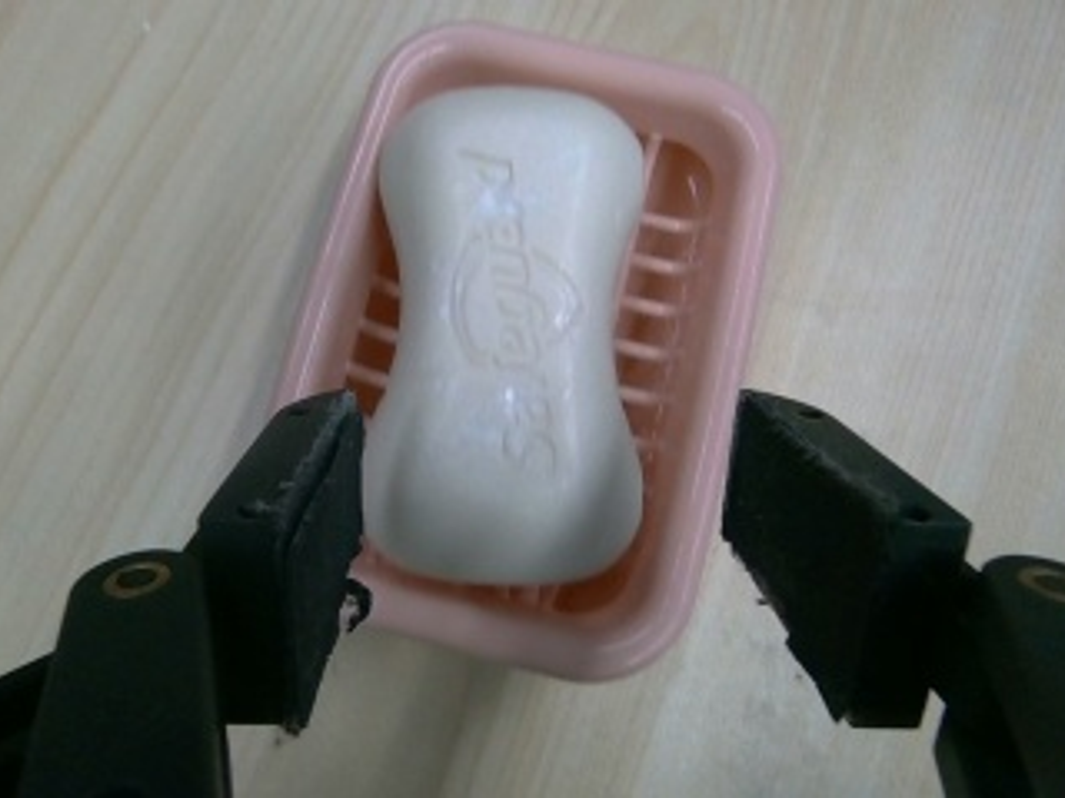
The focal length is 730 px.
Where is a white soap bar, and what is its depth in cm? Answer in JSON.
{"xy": [510, 334], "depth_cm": 12.1}
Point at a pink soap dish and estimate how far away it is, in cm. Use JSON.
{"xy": [727, 214], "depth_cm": 14.6}
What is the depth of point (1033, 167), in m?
0.177
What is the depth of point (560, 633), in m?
0.131
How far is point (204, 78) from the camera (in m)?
0.182
